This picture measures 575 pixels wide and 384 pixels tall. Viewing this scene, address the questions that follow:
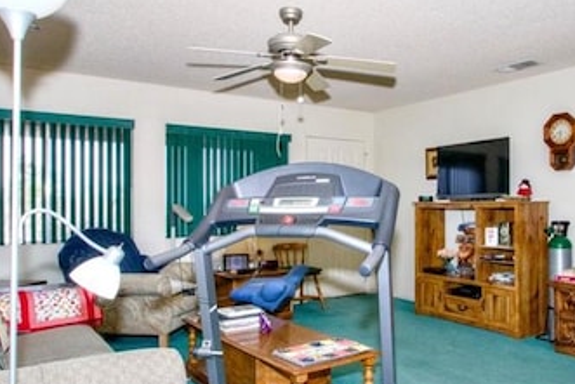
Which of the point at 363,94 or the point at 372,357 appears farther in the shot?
the point at 363,94

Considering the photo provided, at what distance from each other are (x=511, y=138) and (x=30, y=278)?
4.61 metres

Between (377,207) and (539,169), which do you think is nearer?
(377,207)

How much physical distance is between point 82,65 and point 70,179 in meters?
1.07

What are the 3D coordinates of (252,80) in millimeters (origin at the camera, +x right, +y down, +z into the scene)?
(-296, -1028, 5129)

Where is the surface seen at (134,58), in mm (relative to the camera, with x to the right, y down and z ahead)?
(-1225, -1099, 4693)

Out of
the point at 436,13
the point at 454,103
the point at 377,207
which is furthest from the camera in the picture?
the point at 454,103

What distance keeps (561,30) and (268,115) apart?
11.3ft

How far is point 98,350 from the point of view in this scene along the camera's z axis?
306 cm

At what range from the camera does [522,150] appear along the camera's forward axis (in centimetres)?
502

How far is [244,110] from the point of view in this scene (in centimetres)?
616

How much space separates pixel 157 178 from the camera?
18.6 ft

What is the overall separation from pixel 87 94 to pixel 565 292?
4.57 m

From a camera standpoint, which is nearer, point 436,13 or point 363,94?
point 436,13

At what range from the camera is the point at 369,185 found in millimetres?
1731

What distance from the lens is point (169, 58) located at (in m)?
4.66

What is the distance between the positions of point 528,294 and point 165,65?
12.2 feet

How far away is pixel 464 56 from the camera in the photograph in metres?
4.29

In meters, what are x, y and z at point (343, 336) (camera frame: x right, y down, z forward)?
(0.49, 1.24, 4.66)

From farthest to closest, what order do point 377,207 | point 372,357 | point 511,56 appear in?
point 511,56
point 372,357
point 377,207

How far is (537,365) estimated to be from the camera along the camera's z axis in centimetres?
371

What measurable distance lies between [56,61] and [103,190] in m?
1.23

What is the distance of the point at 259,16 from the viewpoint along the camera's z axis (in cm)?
357
